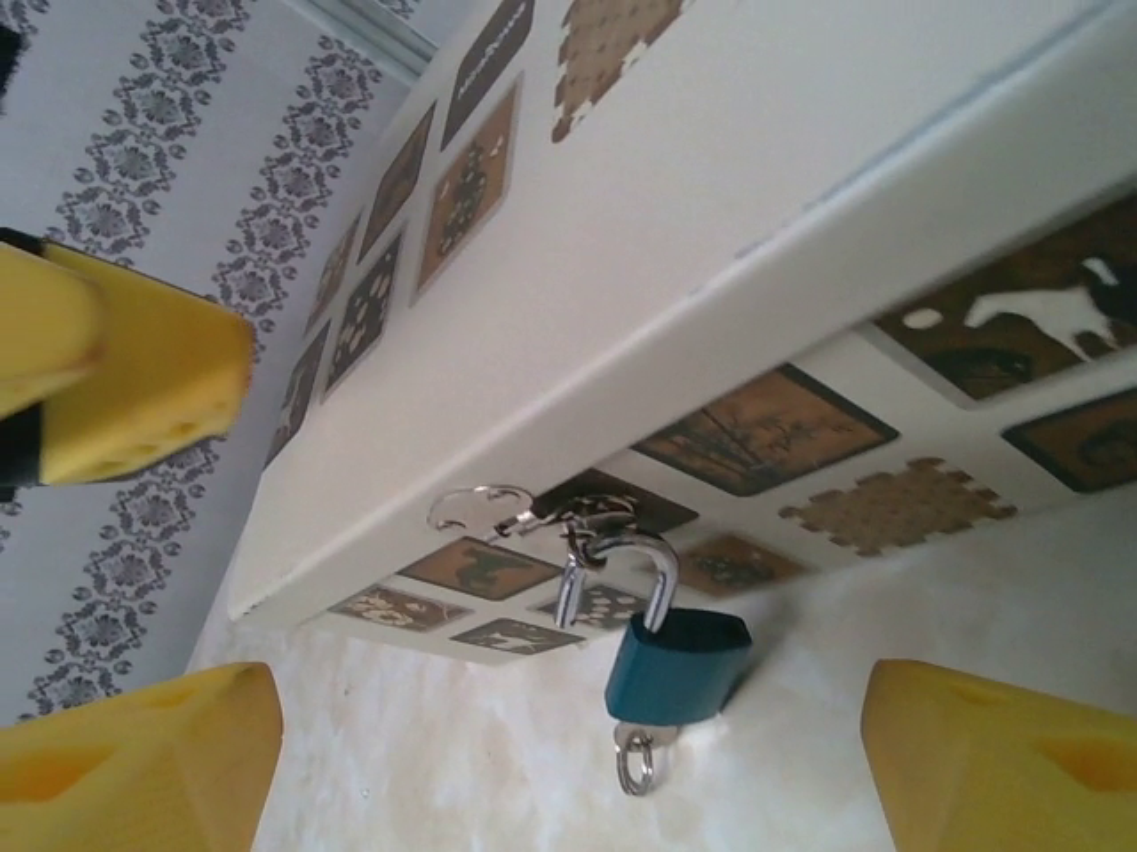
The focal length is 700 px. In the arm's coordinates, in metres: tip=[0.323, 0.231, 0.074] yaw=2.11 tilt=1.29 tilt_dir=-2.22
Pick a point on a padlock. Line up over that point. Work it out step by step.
Padlock: pixel (675, 662)
Where the gripper would land: (850, 761)
Offset right in the image ≈ -0.018 m
Offset up in the image ≈ 0.017 m
Image right, in the arm's axes = (cos(yaw), sin(yaw)) = (cos(2.11), sin(2.11)) = (-0.513, 0.858)
Image up, in the arm's axes = (-sin(yaw), cos(yaw)) = (-0.858, -0.513)
Move = offset right × image right + offset up × image up = -0.018 × (-0.513, 0.858) + 0.017 × (-0.858, -0.513) = (-0.005, -0.024) m
New position = tip + move = (0.323, 0.231) + (-0.005, -0.024) = (0.318, 0.207) m
Length of the move = √((-0.005)² + (-0.024)²) = 0.025 m
Lined up already (within 0.02 m)? 0.025 ≥ 0.02, so no
